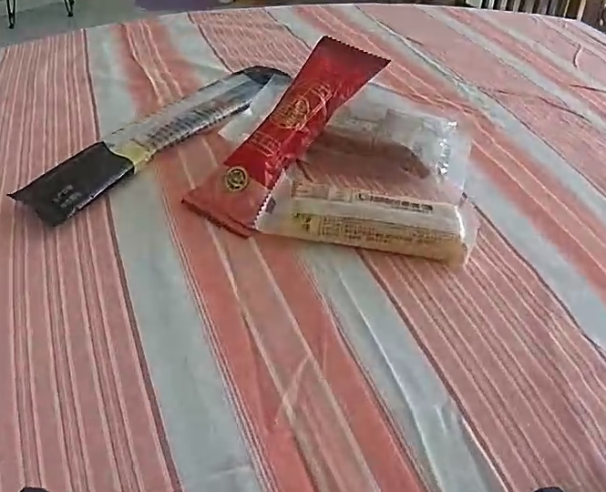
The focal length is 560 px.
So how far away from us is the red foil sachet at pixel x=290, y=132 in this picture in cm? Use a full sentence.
The depth of the red foil sachet at pixel x=290, y=132 is 28.4 cm.
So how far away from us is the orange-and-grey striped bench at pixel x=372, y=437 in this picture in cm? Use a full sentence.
The depth of the orange-and-grey striped bench at pixel x=372, y=437 is 19.1 cm.
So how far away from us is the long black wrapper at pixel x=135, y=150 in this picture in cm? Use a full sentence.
The depth of the long black wrapper at pixel x=135, y=150 is 30.5 cm.
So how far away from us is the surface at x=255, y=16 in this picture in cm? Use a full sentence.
The depth of the surface at x=255, y=16 is 55.2 cm.
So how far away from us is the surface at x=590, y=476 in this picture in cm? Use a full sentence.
The depth of the surface at x=590, y=476 is 18.0 cm.
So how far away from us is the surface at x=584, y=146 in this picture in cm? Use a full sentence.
The depth of the surface at x=584, y=146 is 39.3 cm.
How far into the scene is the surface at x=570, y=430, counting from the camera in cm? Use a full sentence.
The depth at the surface at x=570, y=430 is 19.7 cm.
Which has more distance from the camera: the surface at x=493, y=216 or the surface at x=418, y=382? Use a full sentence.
Seen from the camera, of the surface at x=418, y=382 and the surface at x=493, y=216 the further one is the surface at x=493, y=216.
